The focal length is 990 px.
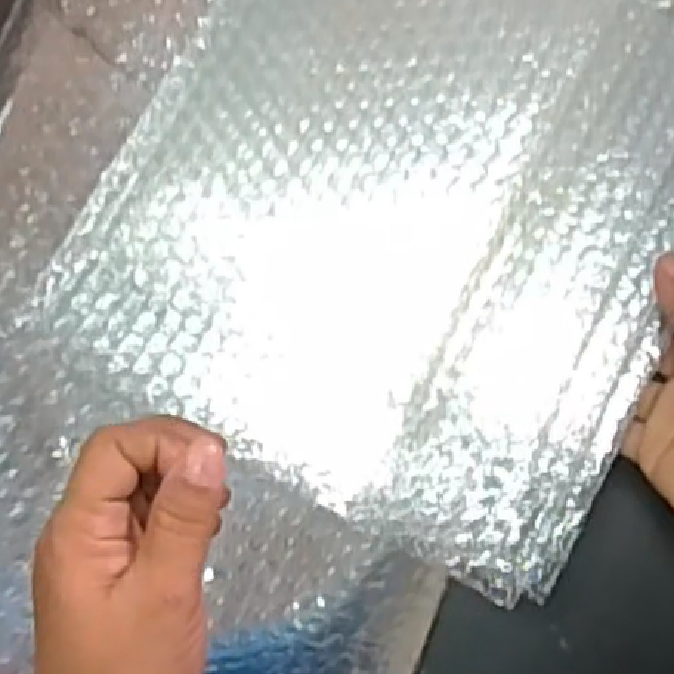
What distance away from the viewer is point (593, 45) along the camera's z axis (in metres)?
0.461

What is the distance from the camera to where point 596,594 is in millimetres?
530

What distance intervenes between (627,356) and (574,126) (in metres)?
0.116

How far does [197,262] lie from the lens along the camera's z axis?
1.592 ft

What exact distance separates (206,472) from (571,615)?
282mm

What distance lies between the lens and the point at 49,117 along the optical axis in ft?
1.626

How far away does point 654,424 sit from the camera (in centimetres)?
45.3

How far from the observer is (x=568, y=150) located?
0.473 meters

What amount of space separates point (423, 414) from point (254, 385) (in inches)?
3.20

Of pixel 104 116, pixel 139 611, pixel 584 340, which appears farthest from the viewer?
pixel 104 116

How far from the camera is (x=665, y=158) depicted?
0.465 metres

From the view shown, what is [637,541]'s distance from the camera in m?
0.527

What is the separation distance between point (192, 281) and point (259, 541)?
138 mm

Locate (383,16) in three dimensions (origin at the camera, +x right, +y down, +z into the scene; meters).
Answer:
(0.024, -0.162, 0.491)

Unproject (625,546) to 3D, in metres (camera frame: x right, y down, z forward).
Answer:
(0.156, 0.113, 0.528)

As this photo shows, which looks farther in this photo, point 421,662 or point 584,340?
point 421,662

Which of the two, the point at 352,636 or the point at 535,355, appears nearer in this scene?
the point at 535,355

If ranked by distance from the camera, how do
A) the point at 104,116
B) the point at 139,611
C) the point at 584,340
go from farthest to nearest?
1. the point at 104,116
2. the point at 584,340
3. the point at 139,611

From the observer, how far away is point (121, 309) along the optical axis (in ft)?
1.587

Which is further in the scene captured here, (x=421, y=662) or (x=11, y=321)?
(x=421, y=662)

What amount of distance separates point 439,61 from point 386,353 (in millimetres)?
147

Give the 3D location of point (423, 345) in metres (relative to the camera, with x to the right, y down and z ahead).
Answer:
(0.041, 0.004, 0.465)

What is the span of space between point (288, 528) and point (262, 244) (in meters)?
0.148
